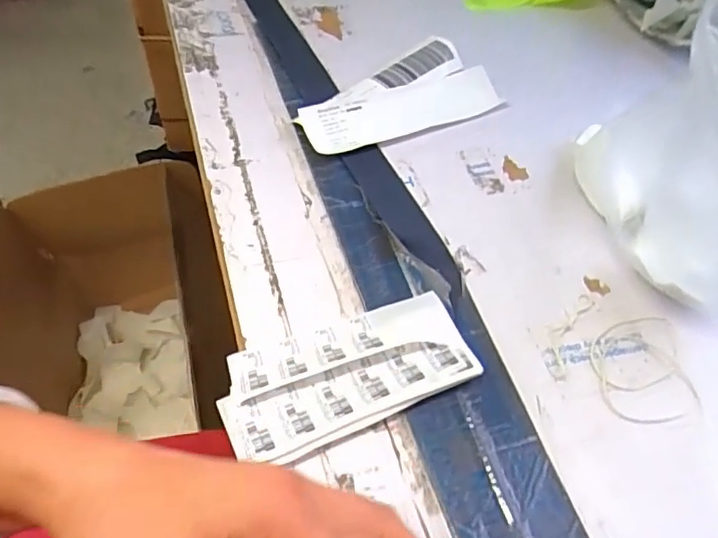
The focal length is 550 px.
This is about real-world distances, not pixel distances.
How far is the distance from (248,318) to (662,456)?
284 mm

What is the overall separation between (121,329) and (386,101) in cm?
91.0

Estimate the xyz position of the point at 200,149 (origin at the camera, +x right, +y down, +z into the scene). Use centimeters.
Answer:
(-14.5, -10.9, 50.8)

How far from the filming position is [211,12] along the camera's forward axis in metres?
0.64

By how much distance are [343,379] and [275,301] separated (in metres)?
0.09

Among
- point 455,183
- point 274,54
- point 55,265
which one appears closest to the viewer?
point 455,183

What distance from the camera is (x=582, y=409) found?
35.9 cm

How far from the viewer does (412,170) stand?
1.616 ft

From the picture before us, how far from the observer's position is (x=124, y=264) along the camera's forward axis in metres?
1.11

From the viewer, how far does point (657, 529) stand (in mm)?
319

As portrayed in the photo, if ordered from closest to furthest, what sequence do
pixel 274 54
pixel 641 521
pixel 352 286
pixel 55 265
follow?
pixel 641 521 < pixel 352 286 < pixel 274 54 < pixel 55 265

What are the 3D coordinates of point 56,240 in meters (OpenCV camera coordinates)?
(-0.559, -0.052, 1.025)

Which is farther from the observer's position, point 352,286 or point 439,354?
point 352,286

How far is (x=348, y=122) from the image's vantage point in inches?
20.39

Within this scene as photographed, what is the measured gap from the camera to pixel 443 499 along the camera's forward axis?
0.33 metres

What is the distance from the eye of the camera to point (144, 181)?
973mm

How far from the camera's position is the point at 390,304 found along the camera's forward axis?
0.40m

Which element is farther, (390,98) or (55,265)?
(55,265)

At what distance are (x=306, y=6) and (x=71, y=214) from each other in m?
0.59

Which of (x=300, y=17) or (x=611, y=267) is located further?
(x=300, y=17)

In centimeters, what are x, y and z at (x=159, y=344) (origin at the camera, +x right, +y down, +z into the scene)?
(-42.9, 16.2, 119.3)

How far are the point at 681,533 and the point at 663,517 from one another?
0.037ft

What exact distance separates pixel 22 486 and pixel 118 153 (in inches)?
65.00
